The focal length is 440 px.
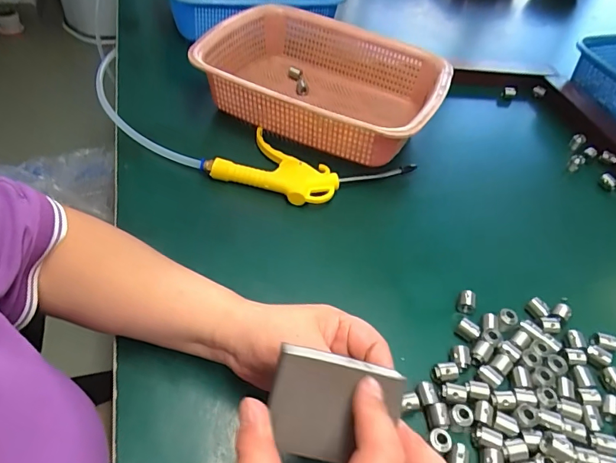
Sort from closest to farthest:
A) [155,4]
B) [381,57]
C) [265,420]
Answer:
[265,420], [381,57], [155,4]

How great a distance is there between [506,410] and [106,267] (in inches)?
12.65

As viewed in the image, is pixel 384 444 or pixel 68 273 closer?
pixel 384 444

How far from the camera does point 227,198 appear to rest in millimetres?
497

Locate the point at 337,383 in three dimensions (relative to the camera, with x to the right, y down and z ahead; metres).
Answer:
(0.016, 0.080, 0.230)

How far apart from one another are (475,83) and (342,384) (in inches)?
24.95

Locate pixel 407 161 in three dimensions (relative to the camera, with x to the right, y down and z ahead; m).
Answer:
(0.122, -0.086, 0.535)

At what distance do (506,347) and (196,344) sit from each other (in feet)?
0.840

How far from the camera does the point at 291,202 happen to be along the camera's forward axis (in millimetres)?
486

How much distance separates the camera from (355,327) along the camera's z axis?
30.2 cm

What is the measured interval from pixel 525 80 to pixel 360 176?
0.375 metres

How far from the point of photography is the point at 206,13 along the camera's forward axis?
0.702 meters

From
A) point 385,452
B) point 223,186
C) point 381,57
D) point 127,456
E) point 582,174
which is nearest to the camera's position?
point 385,452

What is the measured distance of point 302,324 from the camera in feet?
0.979

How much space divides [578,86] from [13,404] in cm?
80.4

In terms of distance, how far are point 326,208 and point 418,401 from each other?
23.3 cm

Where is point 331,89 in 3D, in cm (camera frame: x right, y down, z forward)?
(3.7, -21.9, 67.4)

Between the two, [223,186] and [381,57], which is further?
[381,57]

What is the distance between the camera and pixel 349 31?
25.39 inches

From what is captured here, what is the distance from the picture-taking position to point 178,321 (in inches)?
12.42

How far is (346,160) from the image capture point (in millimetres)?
538

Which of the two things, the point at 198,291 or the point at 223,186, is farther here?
the point at 223,186

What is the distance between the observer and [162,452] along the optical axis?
0.992ft
